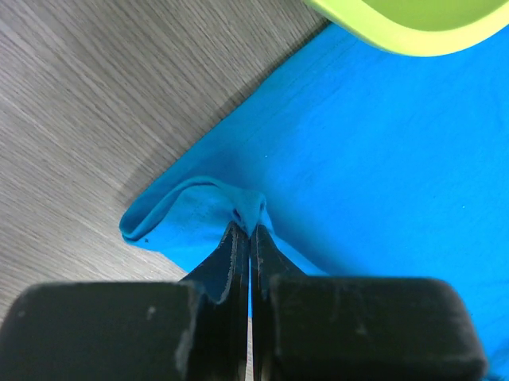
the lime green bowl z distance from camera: 4.3 inches
